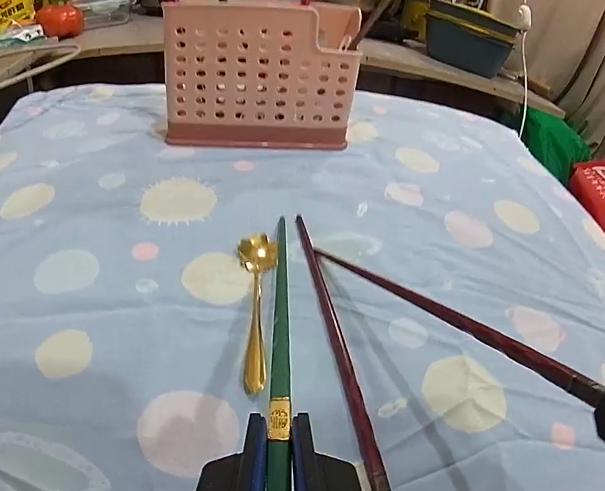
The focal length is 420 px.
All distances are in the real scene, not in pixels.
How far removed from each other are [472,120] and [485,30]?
1.034 ft

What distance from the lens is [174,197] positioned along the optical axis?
324mm

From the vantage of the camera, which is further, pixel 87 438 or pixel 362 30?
pixel 362 30

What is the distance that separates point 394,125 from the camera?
0.506 meters

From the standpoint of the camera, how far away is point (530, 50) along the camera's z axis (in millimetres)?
1092

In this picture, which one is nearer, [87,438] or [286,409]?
[286,409]

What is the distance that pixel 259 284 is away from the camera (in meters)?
0.260

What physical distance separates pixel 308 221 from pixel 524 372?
0.188m

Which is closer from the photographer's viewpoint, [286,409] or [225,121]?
[286,409]

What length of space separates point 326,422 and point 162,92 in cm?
48.2

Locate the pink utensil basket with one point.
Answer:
(257, 77)

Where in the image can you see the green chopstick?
(279, 317)

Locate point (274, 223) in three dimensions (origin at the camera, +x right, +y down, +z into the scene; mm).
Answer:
(-21, -16, 312)

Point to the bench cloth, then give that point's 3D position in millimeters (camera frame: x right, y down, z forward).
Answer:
(5, 282), at (-201, 17, 232)

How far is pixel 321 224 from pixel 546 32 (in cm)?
124.7

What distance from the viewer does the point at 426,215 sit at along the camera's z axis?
0.351m

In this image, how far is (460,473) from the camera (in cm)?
17.6

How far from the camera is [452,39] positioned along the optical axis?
0.787 metres

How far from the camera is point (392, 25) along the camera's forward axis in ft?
2.864

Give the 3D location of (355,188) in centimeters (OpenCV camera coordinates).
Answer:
(4.7, -5.0, 36.6)
